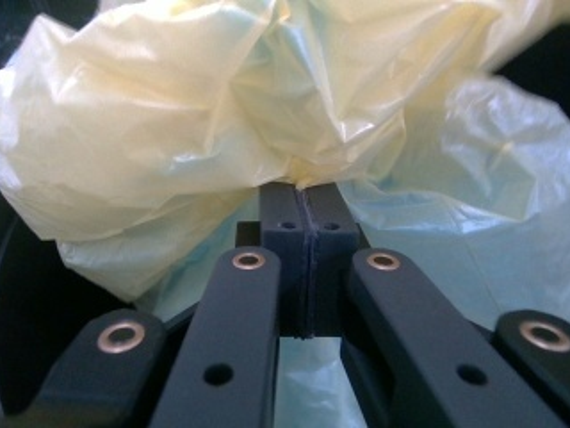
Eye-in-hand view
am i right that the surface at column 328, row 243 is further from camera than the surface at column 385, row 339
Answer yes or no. yes
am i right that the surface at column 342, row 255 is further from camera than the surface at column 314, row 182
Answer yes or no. no
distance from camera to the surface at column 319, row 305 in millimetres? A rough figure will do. 92
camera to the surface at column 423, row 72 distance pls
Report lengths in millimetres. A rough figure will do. 101
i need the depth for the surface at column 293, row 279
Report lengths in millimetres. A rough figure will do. 91
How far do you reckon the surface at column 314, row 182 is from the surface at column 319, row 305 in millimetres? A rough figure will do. 38
